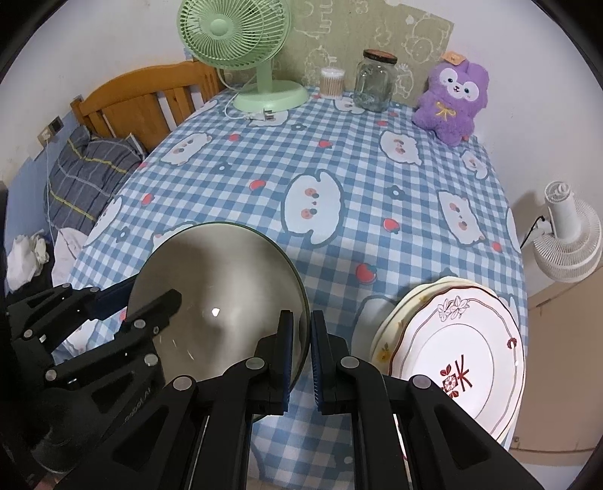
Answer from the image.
Operator: What's the distance from my viewpoint to the surface at 461,155 in cm? Answer in JSON.
Robot: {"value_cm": 35.9}
Operator: how far away is the checked tablecloth @ 339,181 from the camera in this shot
Give it in cm. Answer in JSON.
Robot: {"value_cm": 31.1}
Operator: Estimate how far from the lens the surface at 111,190 is. Give it in cm. Answer in JSON.
Robot: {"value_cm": 62.9}
Operator: Say the depth of the surface at 469,339. Give it in cm. Answer in JSON.
Robot: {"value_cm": 18.2}
Operator: Judging from the image, how far is the surface at 469,339 from the checked tablecloth @ 339,181 in cm? Answer in JSON.
Robot: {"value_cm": 25.9}
Operator: How far back from the lens is the surface at 308,160 in cm? Answer in JSON.
Robot: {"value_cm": 33.2}
Operator: please estimate depth for the surface at 297,137
Give it in cm. Answer in JSON.
Robot: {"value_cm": 36.1}
Operator: what's the real distance the surface at 308,160 to the surface at 297,137
Give it in cm. Answer in JSON.
Robot: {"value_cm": 6.7}
